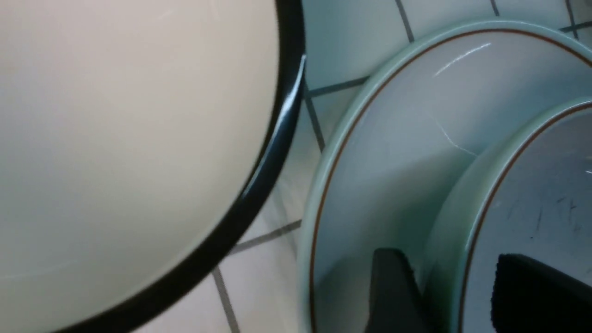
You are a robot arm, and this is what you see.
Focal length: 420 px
is the surface at 307,31 closer than 5.3 centimetres to the camera
Return a boolean.
false
how far is it the surface at 300,285 to the surface at 192,306
Measure in centimetres. Just the number.
3.0
which is nearer, the surface at 192,306 or the surface at 577,56
surface at 192,306
Please report the distance between the lens and the surface at 432,137. Measure in centimetres. Just the number.
13.3
The surface at 307,31 to the surface at 401,111, how far? Measure in centimetres. Just the number.
3.9
In this photo, does the surface at 300,285 lie less than 20 centimetres from the point the shot was taken from? Return a boolean.
true
